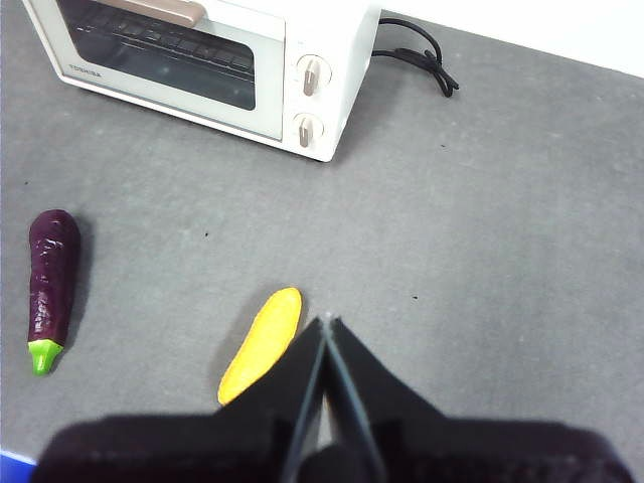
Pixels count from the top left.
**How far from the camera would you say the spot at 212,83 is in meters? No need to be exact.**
0.52

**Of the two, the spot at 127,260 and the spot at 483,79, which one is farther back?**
spot at 483,79

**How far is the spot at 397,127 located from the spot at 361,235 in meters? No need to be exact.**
0.20

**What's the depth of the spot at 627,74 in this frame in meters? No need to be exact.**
0.78

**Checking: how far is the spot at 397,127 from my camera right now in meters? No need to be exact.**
0.65

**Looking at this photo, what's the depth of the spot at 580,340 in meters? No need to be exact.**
0.51

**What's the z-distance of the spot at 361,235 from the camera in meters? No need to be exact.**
0.54

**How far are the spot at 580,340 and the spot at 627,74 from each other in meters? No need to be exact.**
0.54

